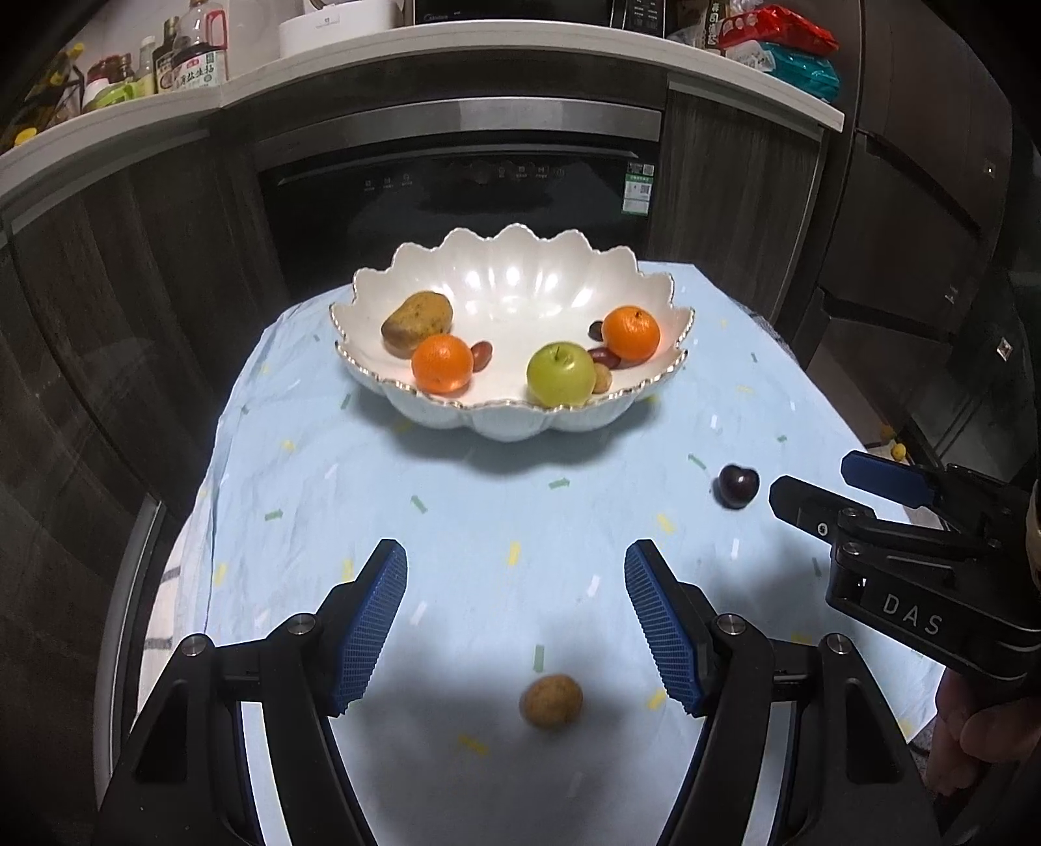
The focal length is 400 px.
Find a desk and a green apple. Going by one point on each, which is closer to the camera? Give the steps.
Desk: pixel (456, 521), depth ≈ 23.6 cm
Green apple: pixel (561, 374), depth ≈ 26.0 cm
Comparison: 23.6 < 26.0
Answer: desk
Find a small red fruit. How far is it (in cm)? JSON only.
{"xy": [483, 356], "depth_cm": 31.6}
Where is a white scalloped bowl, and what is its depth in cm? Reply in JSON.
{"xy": [514, 260], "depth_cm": 39.1}
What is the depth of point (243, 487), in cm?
24.1
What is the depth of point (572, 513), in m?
0.240
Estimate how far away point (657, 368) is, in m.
0.272
